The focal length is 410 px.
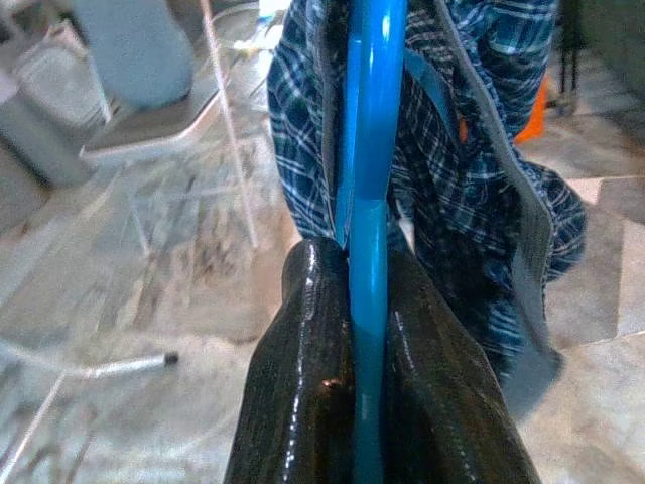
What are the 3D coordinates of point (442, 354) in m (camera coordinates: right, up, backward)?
(0.017, -0.017, -0.061)

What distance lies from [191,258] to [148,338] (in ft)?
0.921

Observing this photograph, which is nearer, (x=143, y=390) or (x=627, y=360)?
(x=627, y=360)

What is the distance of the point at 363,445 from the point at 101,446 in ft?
3.711

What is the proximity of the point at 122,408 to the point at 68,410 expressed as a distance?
6.51 inches

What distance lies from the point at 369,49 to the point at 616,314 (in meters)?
1.022

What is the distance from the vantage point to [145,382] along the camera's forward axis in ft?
3.408

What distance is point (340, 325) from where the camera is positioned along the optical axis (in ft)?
0.211

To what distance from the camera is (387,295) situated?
0.071 metres

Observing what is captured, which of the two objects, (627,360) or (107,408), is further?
(107,408)

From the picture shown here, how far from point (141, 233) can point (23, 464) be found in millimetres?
681

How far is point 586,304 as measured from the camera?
90.0 cm

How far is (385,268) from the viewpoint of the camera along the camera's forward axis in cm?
7.1

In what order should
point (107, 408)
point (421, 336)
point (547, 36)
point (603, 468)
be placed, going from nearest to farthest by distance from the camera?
point (421, 336) < point (547, 36) < point (603, 468) < point (107, 408)

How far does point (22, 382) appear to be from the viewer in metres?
1.156

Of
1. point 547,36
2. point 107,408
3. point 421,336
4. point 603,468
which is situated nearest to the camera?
point 421,336

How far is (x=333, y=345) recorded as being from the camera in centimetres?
6.1

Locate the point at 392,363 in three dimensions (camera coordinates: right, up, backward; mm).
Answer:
(10, -19, -63)

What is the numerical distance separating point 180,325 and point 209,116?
22.49 inches

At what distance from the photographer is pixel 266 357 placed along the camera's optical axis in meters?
0.062

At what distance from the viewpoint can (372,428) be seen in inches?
2.56

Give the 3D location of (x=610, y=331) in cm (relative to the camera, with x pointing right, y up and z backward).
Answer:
(58.8, -18.4, -85.4)

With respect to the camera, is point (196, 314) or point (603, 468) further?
point (196, 314)
